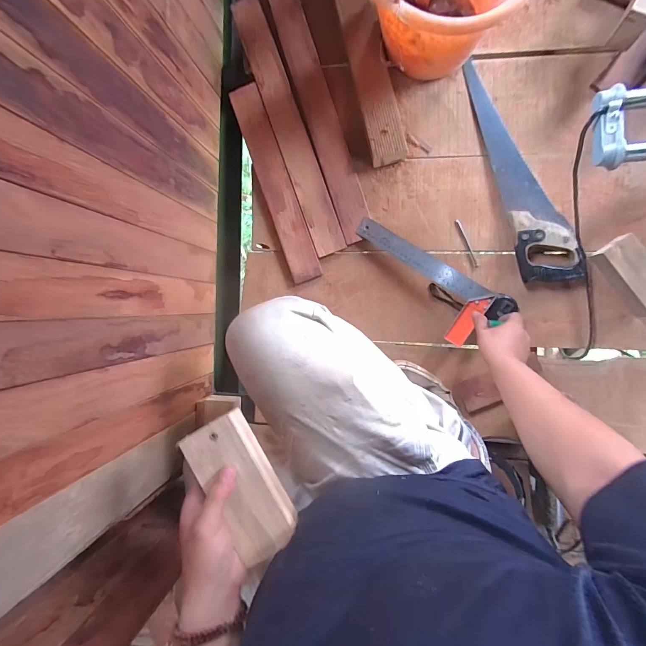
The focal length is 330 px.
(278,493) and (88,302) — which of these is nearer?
(278,493)

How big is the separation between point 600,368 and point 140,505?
2.854 ft

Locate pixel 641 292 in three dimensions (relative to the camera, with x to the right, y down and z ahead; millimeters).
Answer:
(588, -57, 597)

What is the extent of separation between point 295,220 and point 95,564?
0.668 metres

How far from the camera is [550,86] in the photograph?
64.4 centimetres

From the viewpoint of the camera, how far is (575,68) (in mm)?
634

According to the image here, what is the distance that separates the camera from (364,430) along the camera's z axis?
382 mm

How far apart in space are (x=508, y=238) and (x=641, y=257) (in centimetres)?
22.4

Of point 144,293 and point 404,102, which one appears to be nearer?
point 144,293

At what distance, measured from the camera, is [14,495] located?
34.6 centimetres

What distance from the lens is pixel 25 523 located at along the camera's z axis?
1.157 ft

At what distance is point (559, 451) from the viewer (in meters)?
0.357

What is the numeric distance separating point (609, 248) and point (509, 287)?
18.6 cm

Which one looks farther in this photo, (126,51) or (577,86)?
(577,86)

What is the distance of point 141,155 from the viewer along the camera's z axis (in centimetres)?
51.1

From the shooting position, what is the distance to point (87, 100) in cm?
41.2

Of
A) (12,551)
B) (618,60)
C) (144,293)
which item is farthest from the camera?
(618,60)

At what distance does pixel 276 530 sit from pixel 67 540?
26.3 cm

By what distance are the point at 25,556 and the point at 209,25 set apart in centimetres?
88.8

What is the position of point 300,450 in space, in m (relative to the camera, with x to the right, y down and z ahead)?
(-0.028, 0.158, 0.419)

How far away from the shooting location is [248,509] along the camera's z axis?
1.171ft

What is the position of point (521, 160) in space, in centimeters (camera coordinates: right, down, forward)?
(39.2, -32.0, 64.5)

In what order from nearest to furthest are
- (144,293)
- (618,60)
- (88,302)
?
1. (88,302)
2. (144,293)
3. (618,60)
